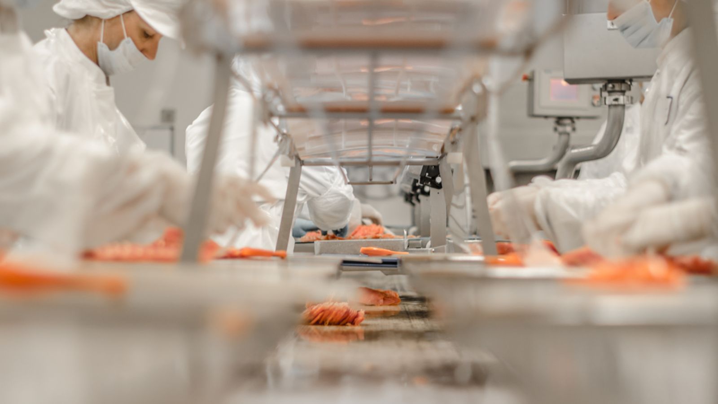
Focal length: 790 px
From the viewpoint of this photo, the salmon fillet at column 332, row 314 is 1.80 m away.
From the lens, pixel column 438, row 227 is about 2.47 m away.
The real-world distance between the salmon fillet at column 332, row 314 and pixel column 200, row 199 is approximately 0.67 m.
